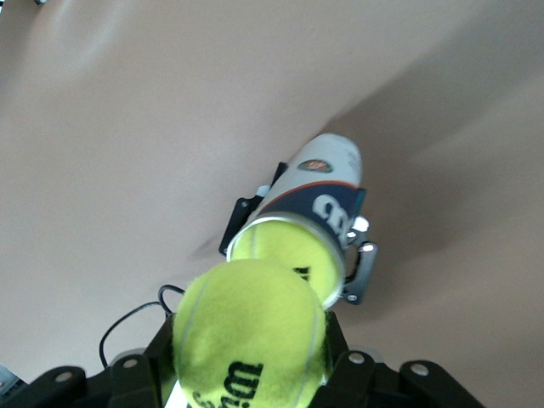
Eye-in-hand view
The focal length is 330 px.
Operator: From the viewpoint of this shot, is point (498,44) under 100 mm away?
Robot: No
Operator: At what distance from the camera does point (72,18) appear (millimetres)? Just the number.
Robot: 379
Operator: Which sits further from the lens, point (14,332) or point (376,298)?
Robot: point (14,332)
Operator: Give me the range from the camera to point (437,121). Answer in millimetres. Just the number.
Robot: 329
Operator: How far apart are point (437,121) and point (14,332) in real space, point to point (millimetres)? Just the number.
Robot: 1032
Operator: How far do you reckon point (376,298) is from point (84,308) (millimetres)? Just the number.
Robot: 578
Operator: What depth would a depth sensor at the camera report for point (150,290) (millimetres)? Just the number.
Robot: 581
Operator: Is it more than 300 mm from the camera to point (84,308)?
Robot: Yes
